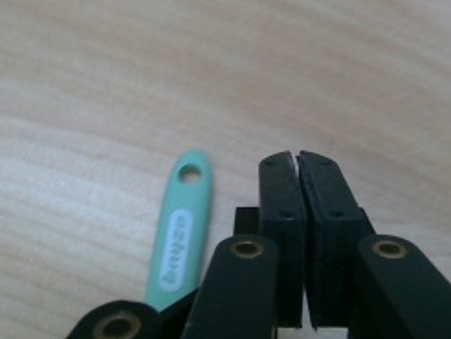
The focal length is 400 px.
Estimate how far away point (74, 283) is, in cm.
12.1
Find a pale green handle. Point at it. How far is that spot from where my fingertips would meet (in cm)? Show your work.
Where the fingertips would meet: at (292, 182), depth ≈ 11.2 cm
Pale green handle: at (182, 226), depth ≈ 12.2 cm
Ahead = object depth − fingertip depth = 12.2 − 11.2 = 1.0 cm
Right of the fingertips ≈ -3.3 cm
Down from the fingertips ≈ 1.4 cm
Straight-line distance = √(ahead² + right² + down²) = √(1.0² + (-3.3)² + 1.4²) = 3.7 cm
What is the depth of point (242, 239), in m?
0.074
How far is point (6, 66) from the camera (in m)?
0.148
